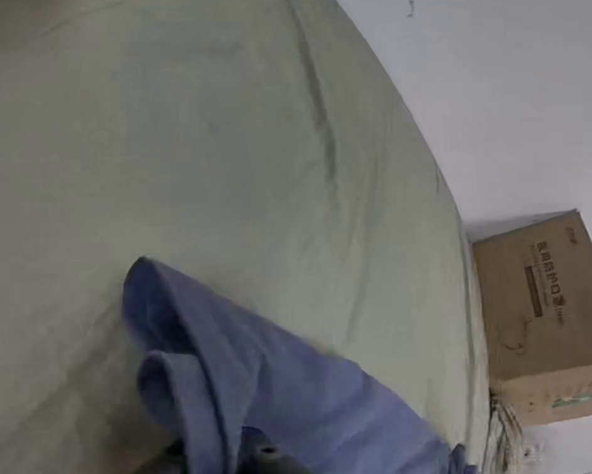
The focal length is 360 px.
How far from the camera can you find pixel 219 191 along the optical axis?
0.200m

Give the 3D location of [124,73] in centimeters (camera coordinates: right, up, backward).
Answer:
(-8.8, 9.3, -16.9)

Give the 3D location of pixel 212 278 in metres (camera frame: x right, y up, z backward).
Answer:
(-0.041, -0.020, -0.173)

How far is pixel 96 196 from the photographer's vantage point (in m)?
0.133

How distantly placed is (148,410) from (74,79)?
6.12 inches

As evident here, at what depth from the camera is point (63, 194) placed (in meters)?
0.120

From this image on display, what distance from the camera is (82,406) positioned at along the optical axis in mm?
98

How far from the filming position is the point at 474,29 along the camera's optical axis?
2.726 feet

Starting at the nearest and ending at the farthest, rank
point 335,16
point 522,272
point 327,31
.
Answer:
point 327,31, point 335,16, point 522,272

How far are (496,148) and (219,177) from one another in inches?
46.15

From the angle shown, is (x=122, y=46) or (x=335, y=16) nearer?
(x=122, y=46)

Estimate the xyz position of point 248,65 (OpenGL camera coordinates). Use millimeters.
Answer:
(-35, 146, -284)

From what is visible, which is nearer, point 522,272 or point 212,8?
point 212,8

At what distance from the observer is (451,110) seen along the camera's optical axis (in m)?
1.026

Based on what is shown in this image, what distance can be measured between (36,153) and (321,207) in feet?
0.728

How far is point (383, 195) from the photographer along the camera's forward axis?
1.531 ft

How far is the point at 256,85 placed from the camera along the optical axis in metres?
0.282

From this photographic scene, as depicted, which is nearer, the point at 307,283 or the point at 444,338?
the point at 307,283

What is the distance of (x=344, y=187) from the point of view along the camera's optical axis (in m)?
0.356

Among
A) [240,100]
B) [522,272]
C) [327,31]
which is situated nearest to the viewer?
[240,100]

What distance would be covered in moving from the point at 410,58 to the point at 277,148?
2.866ft

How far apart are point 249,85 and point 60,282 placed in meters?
0.221

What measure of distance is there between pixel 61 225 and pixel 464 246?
1.184 metres
